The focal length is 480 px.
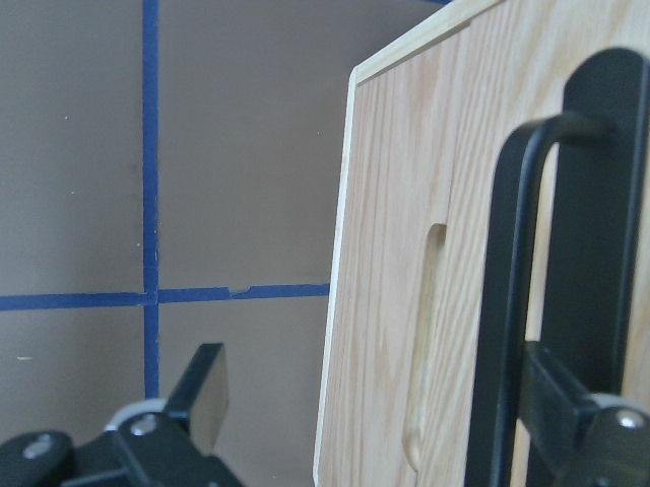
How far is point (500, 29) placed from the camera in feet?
0.63

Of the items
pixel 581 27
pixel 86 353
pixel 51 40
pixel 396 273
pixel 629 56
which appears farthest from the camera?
pixel 86 353

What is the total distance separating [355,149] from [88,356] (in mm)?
238

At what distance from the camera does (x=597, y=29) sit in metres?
0.15

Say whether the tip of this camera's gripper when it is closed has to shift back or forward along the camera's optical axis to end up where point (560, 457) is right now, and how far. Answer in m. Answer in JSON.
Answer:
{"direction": "back", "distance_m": 0.047}

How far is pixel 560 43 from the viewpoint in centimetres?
16.1

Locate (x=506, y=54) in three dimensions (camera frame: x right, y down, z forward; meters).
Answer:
(0.068, -0.074, 0.187)

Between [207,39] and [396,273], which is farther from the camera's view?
[207,39]

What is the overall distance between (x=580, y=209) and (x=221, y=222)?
0.26m

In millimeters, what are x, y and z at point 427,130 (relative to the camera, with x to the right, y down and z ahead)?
(48, -57, 244)

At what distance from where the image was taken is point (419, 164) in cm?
24.9

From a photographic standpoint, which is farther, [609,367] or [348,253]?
[348,253]

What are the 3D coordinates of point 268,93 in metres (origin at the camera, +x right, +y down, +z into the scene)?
(-0.047, -0.108, 0.346)

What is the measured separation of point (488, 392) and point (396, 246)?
0.14 m

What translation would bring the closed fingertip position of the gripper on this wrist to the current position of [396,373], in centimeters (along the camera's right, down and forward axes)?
(2.3, 3.4, 10.2)

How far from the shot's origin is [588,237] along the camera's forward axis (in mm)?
143

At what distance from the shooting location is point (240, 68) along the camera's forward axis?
0.34 m

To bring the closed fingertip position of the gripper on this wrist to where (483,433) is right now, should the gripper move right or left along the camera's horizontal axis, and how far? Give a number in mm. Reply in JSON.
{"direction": "right", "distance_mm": 33}

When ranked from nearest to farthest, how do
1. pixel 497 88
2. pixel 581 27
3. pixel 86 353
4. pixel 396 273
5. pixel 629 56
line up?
pixel 629 56, pixel 581 27, pixel 497 88, pixel 396 273, pixel 86 353

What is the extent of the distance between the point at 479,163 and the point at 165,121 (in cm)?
22.4

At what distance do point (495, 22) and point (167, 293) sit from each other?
26.9cm

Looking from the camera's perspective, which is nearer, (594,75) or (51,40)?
(594,75)

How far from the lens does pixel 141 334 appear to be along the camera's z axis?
1.114 ft

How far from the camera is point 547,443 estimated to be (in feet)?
0.39

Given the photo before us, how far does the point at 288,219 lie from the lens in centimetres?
36.2

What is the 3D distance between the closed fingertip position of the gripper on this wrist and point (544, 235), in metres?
0.07

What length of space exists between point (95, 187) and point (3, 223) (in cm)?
6.0
